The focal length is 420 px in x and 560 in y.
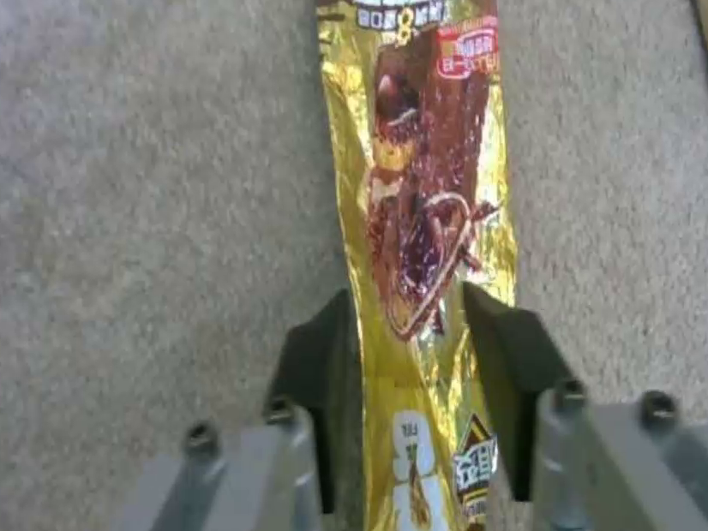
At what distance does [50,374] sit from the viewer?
0.13 metres

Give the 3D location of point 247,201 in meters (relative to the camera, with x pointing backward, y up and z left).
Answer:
(-0.151, 0.017, 0.037)

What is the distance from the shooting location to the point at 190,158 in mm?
150

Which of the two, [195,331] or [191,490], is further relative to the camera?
[195,331]

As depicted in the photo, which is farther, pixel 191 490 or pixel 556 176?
pixel 556 176

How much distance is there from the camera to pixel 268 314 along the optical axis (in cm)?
14.5

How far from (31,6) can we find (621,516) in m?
0.20

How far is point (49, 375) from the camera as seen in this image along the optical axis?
0.13 meters

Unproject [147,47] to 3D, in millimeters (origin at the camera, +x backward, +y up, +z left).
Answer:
(-154, 58, 74)

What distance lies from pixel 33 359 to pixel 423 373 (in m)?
0.12

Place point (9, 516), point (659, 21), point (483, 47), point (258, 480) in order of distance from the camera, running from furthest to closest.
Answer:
point (659, 21)
point (483, 47)
point (9, 516)
point (258, 480)

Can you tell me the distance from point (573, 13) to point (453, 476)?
166 mm

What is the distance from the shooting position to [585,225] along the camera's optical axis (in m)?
0.17

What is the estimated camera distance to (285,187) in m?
0.15

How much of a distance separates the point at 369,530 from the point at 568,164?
0.449 feet

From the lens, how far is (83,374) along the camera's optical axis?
0.13 metres

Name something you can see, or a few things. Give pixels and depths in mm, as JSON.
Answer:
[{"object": "gold snack wrapper", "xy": [424, 225], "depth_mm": 146}]

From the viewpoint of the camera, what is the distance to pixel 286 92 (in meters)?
0.16
